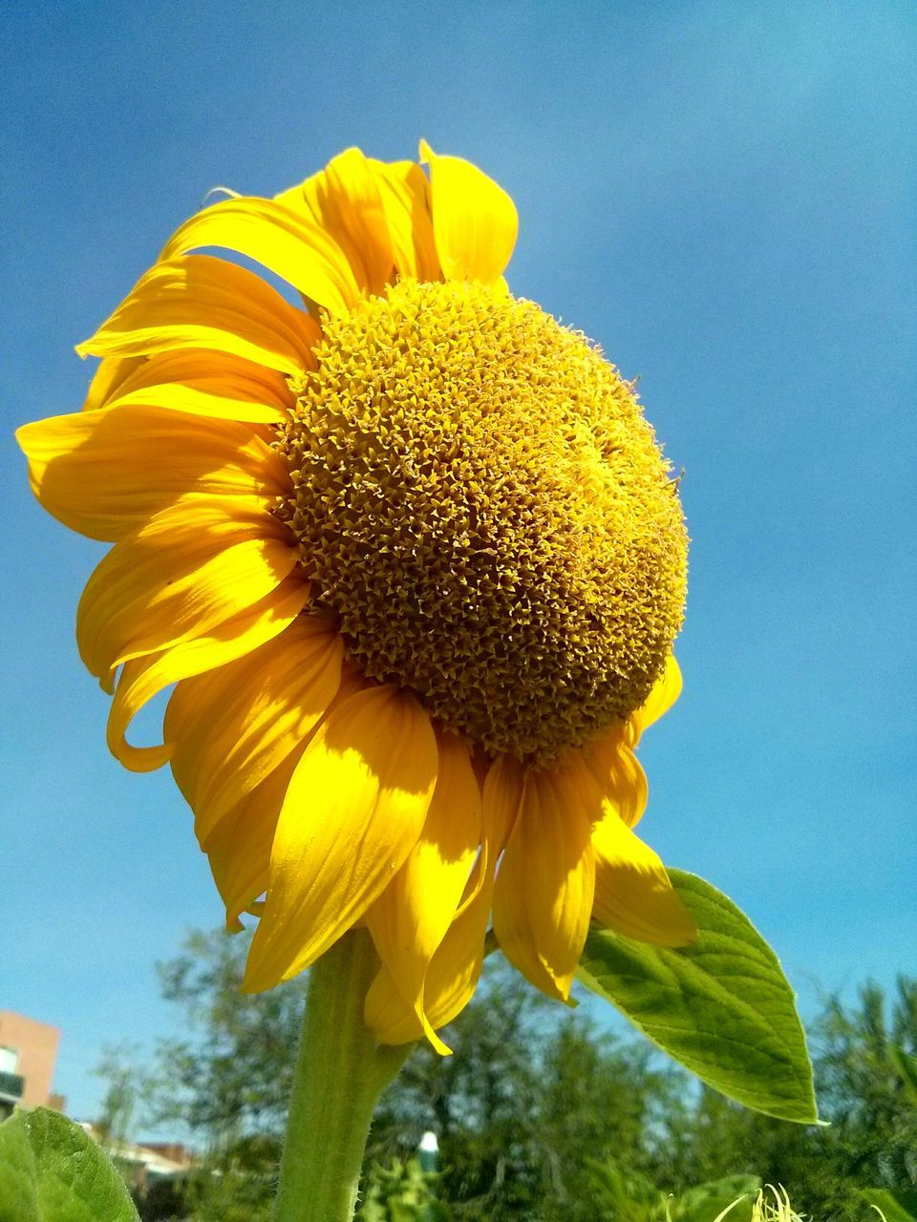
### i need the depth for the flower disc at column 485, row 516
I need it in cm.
48.5 centimeters

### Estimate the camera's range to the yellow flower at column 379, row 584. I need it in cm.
48.1 centimeters

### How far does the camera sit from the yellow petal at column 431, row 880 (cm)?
47.2 centimeters

